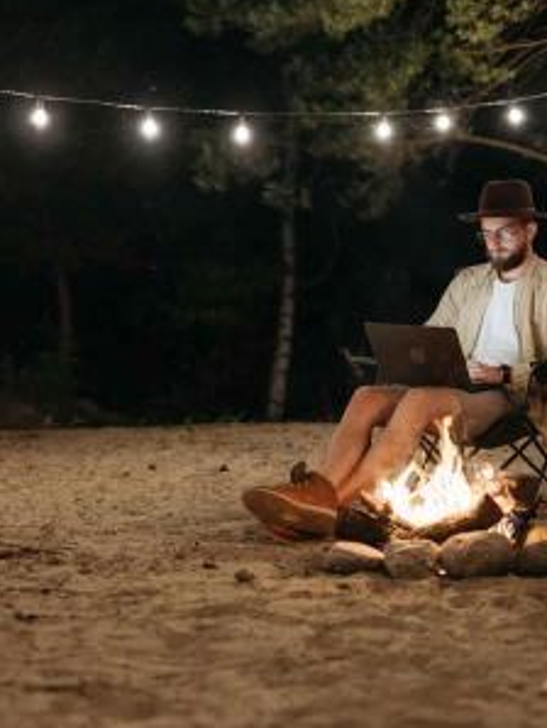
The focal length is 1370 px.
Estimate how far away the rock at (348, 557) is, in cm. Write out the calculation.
Edge pixels: (319, 558), (384, 558)
Actual size ≈ 19.7 cm
Size in the image = 384 - 319 = 65 px
Distance from the camera = focal length × actual size / size in the image = 1370 × 19.7 / 65 = 415.2 cm
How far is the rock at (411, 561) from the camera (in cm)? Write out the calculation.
Edge pixels: (382, 558), (437, 558)
Actual size ≈ 16.2 cm
Size in the image = 437 - 382 = 55 px
Distance from the camera = focal length × actual size / size in the image = 1370 × 16.2 / 55 = 403.5 cm
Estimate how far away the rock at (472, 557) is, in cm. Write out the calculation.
Edge pixels: (438, 557), (515, 551)
Actual size ≈ 23.2 cm
Size in the image = √((515 - 438)² + (557 - 551)²) = 77 px
Distance from the camera = focal length × actual size / size in the image = 1370 × 23.2 / 77 = 412.8 cm
